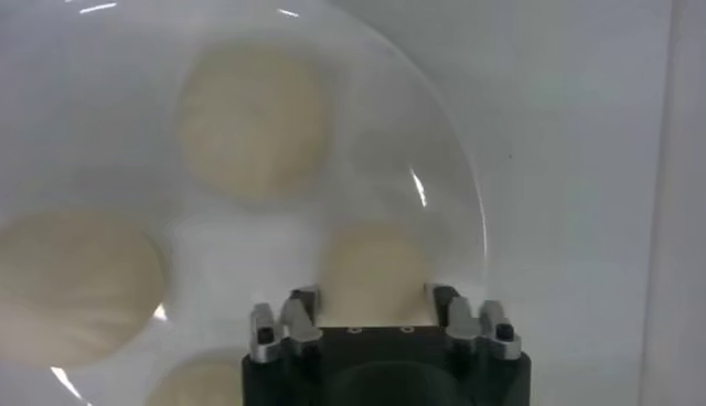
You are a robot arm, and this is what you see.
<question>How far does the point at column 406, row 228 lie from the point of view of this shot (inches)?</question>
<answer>9.6 in</answer>
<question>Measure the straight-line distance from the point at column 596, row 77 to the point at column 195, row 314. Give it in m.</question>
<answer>0.326 m</answer>
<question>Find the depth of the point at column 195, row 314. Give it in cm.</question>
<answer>21.4 cm</answer>
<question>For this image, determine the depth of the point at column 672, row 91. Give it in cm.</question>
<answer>29.4 cm</answer>
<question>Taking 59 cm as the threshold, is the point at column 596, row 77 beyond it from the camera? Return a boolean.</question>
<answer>false</answer>
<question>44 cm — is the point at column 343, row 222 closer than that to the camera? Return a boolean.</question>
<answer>true</answer>
